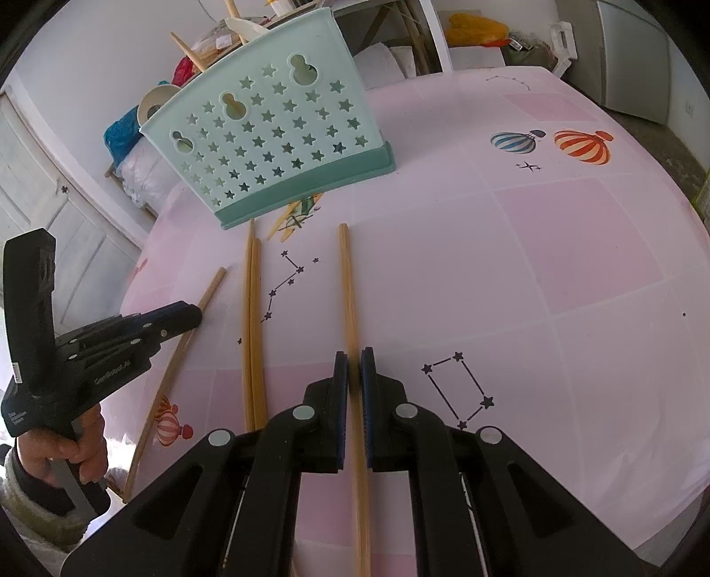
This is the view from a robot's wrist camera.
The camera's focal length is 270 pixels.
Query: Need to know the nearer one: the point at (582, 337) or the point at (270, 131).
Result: the point at (582, 337)
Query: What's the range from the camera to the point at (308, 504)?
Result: ~9.9cm
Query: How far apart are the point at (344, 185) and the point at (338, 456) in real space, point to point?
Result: ~20.3cm
